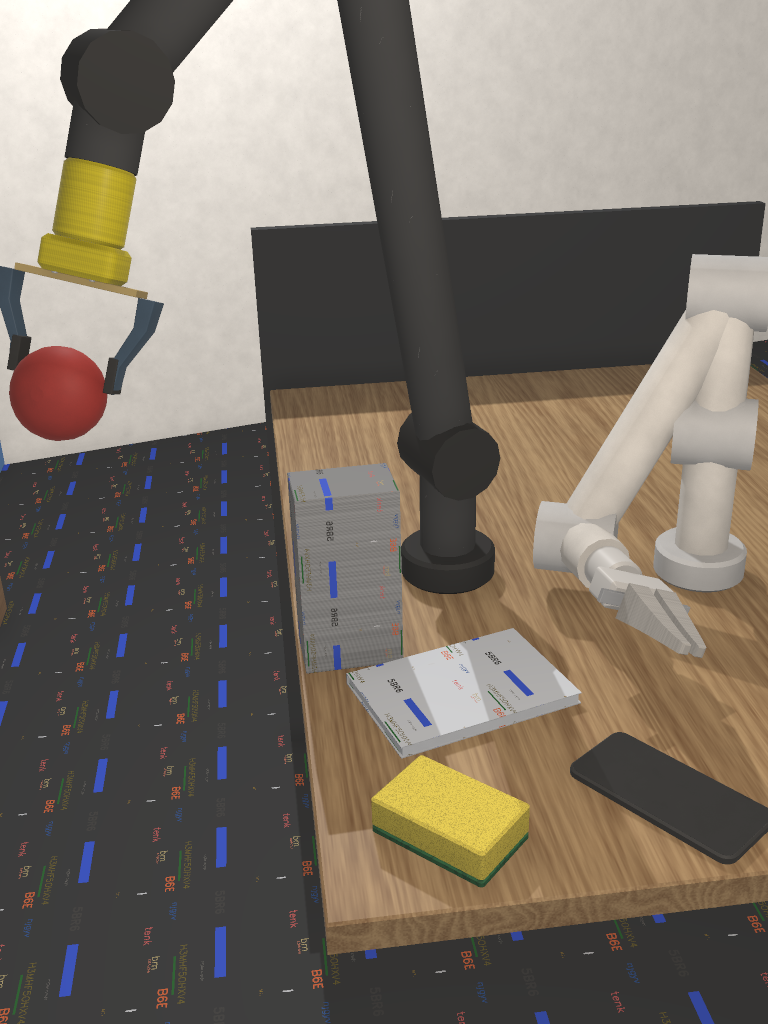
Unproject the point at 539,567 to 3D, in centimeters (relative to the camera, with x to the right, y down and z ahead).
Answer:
(16.0, 5.7, 111.5)

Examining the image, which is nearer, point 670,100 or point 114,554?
point 114,554

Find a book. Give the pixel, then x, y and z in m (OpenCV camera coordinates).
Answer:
[460, 691], at (0.068, 0.160, 0.962)

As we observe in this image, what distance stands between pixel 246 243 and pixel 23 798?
1.929 m

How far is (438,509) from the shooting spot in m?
1.118

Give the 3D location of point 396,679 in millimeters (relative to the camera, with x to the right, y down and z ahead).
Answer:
(11, 152, 981)

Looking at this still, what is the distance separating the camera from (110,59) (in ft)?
2.762

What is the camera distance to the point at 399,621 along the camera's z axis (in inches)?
39.64

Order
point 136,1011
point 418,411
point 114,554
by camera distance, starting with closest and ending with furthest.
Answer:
point 418,411 → point 136,1011 → point 114,554

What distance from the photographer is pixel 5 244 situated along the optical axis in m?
3.043

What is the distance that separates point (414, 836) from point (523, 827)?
0.265 ft

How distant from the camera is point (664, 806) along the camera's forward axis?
82.6 cm

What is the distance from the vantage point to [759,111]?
3.796 metres

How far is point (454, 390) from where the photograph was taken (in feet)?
3.476

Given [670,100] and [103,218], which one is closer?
[103,218]

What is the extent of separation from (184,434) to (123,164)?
2624mm

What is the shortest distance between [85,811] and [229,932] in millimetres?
397

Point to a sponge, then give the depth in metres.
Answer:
[451, 820], 0.783 metres

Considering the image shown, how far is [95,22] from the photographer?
9.537 feet
